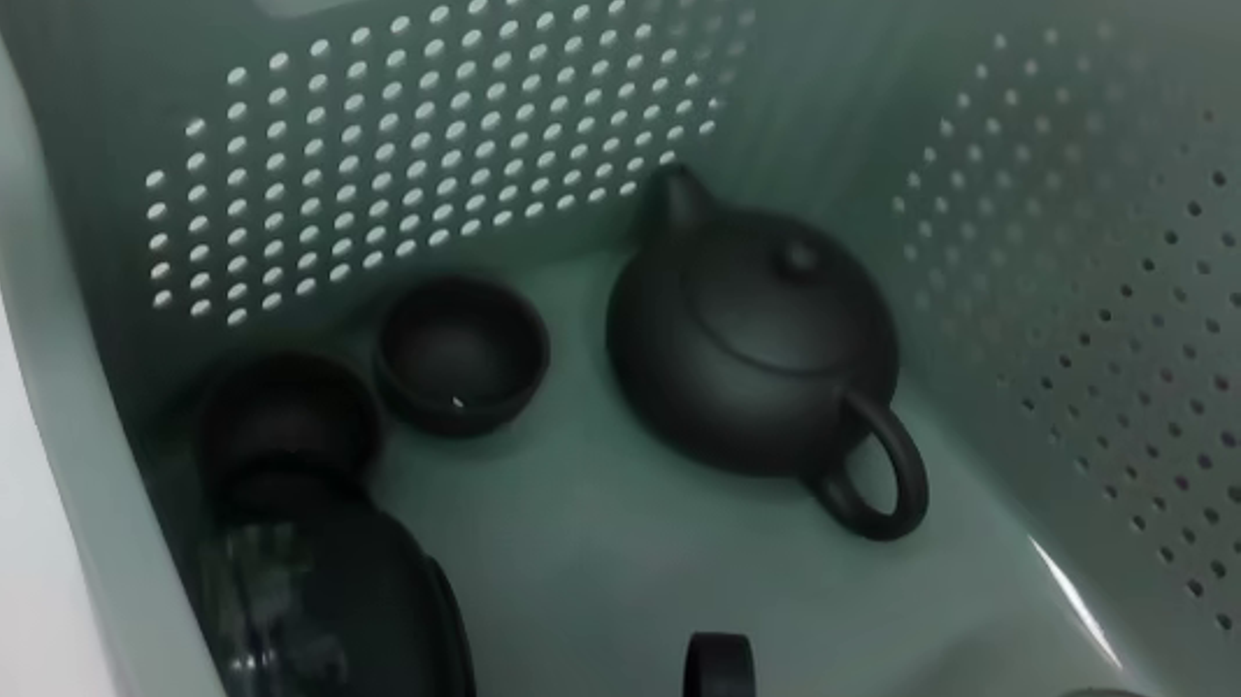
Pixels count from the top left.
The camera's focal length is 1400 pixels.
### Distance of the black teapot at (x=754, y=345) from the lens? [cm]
The camera sees the black teapot at (x=754, y=345) at a depth of 36.8 centimetres.

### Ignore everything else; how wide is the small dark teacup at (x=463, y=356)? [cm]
For the small dark teacup at (x=463, y=356), the width is 4.6 centimetres.

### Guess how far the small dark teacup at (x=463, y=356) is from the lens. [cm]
The z-distance from the camera to the small dark teacup at (x=463, y=356) is 39.4 centimetres.

